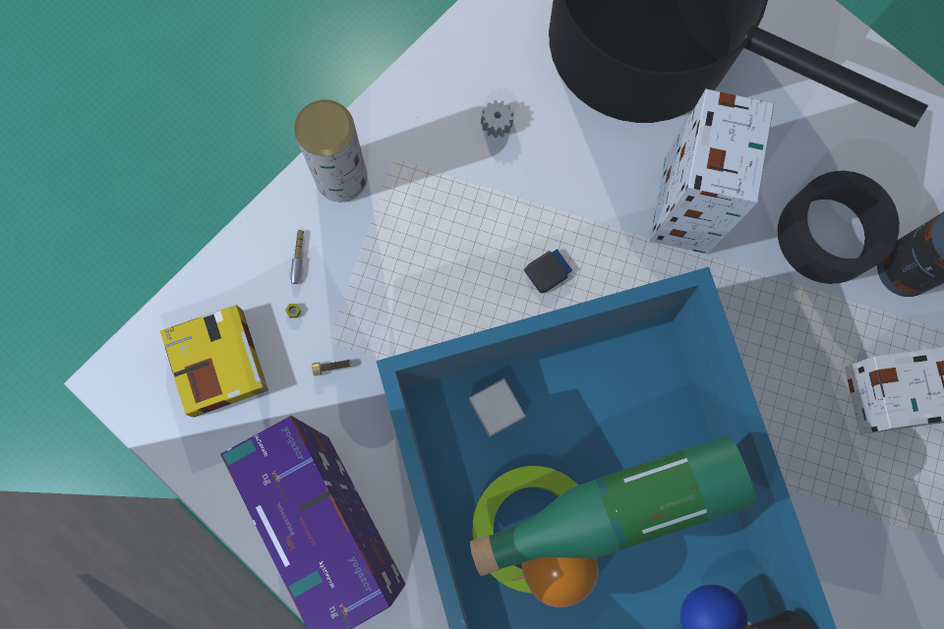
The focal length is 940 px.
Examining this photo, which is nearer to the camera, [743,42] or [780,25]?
[743,42]

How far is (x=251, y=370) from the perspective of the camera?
88.3 cm

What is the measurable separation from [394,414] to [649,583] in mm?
298

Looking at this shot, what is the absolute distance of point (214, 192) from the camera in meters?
1.732

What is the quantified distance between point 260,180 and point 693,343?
3.566ft

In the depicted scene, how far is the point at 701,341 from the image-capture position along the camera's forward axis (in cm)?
85.1

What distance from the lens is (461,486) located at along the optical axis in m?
0.889

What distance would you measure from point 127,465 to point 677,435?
1.087 metres

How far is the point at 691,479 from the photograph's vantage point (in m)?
0.741

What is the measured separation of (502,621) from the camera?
2.836 feet

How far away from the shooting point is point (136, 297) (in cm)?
168.9

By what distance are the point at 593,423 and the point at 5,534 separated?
58.3cm

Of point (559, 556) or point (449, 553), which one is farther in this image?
point (449, 553)

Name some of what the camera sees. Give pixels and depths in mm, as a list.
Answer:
- bolt [328, 367]: 905 mm

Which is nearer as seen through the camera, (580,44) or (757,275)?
(580,44)

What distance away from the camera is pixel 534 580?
0.794 meters

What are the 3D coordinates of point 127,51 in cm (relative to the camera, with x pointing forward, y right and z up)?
(178.7, -65.8, 50.2)

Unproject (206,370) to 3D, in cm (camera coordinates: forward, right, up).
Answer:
(88.3, -25.0, -5.2)
